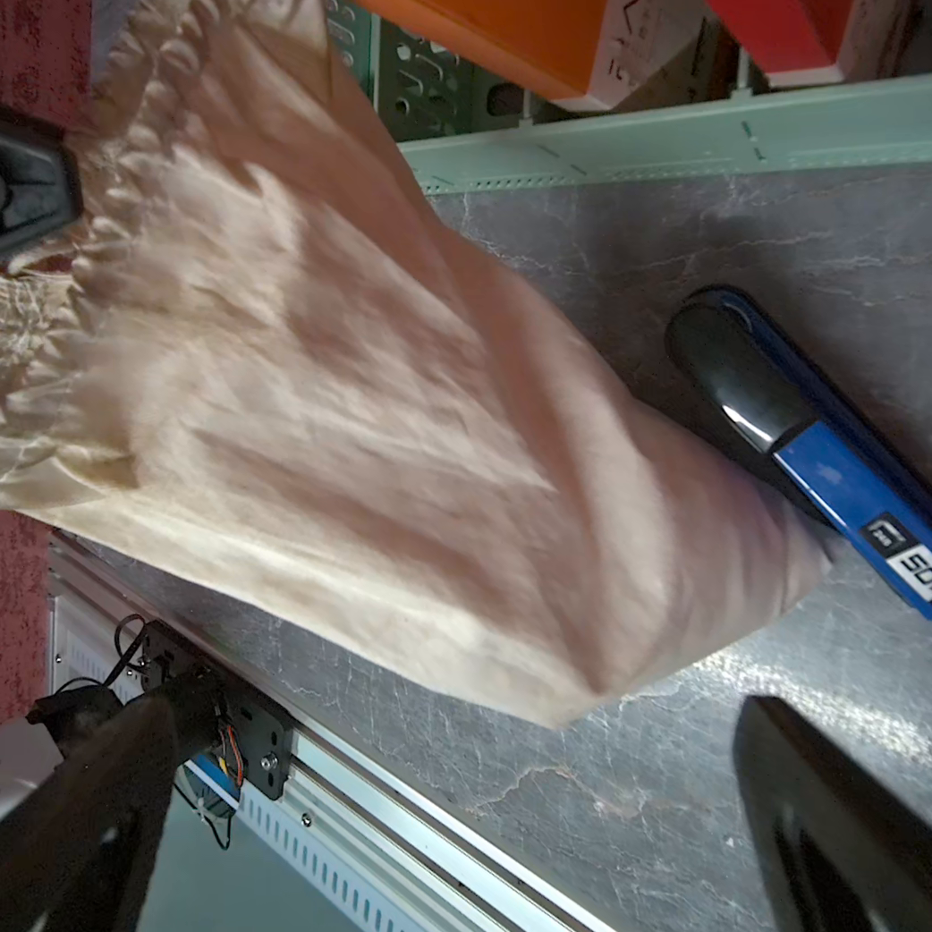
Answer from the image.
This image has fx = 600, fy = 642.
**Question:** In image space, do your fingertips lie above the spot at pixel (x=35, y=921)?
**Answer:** yes

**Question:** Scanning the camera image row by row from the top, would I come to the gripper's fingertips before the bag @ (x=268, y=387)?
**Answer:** no

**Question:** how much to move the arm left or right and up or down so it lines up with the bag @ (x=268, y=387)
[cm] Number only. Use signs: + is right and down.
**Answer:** -4.6, -2.1

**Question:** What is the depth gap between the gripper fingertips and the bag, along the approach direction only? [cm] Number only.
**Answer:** 7.4

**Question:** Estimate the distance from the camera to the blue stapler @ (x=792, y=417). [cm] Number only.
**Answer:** 23.1

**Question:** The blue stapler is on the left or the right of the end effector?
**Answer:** right

